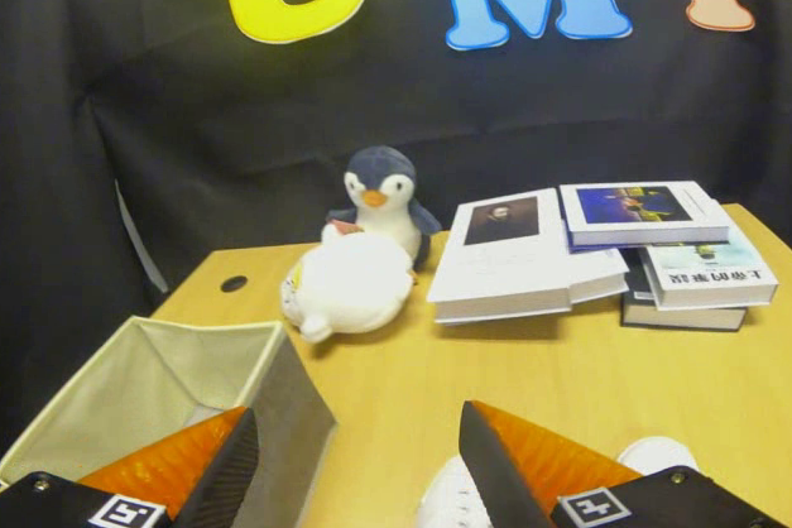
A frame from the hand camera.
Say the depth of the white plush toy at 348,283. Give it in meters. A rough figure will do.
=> 0.51
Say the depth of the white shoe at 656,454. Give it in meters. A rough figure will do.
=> 0.24
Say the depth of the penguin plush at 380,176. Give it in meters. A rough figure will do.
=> 0.57
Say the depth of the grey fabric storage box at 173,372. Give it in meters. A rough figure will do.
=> 0.44
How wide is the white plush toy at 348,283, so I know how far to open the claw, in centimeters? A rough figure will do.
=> 17
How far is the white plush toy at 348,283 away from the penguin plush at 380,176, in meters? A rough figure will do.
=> 0.18
